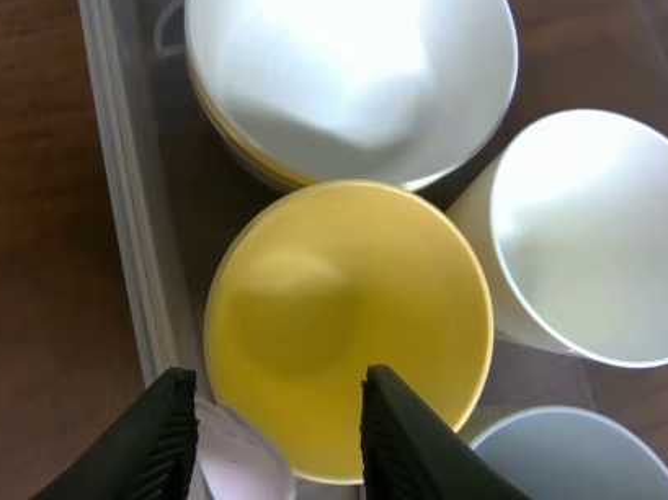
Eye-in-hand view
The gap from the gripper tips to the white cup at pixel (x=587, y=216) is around 0.161 meters.
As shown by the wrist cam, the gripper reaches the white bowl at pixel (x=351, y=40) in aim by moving up.
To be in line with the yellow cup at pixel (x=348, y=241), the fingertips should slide 0.025 meters right.
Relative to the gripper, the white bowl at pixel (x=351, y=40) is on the right.
